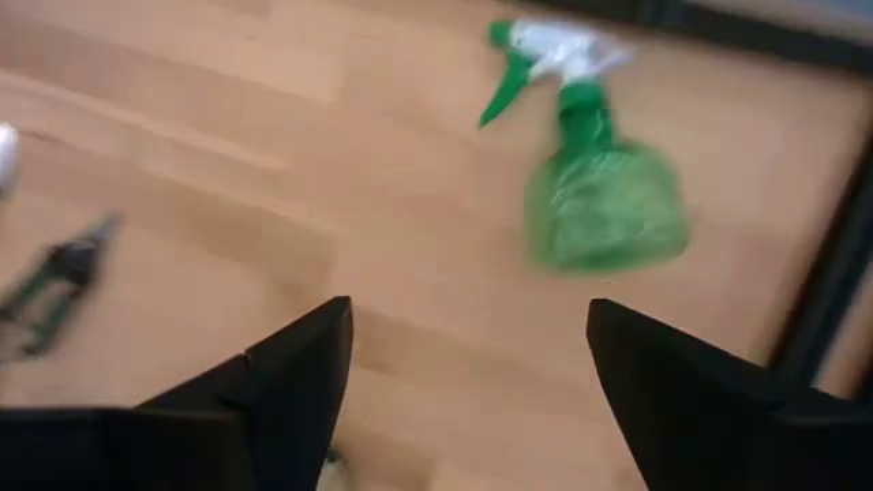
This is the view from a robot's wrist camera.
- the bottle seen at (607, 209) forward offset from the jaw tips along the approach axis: 13.7 centimeters
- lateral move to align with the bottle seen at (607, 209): right 8.4 centimeters
